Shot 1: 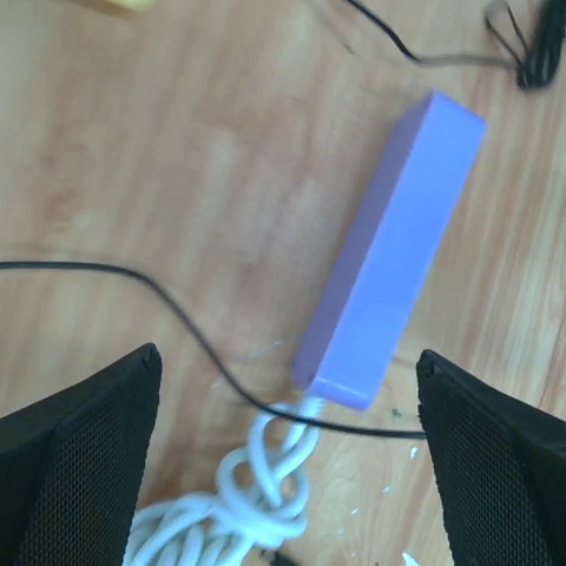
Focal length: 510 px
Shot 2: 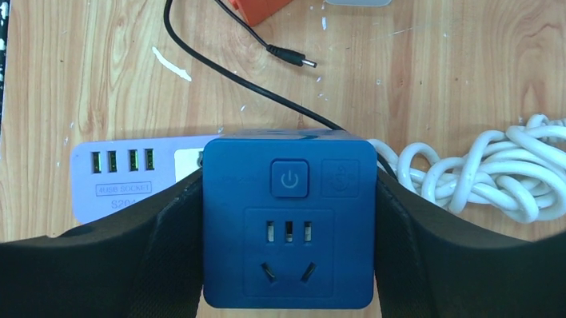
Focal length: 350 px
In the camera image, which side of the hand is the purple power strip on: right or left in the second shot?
Left.
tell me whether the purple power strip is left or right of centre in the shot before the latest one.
Right.
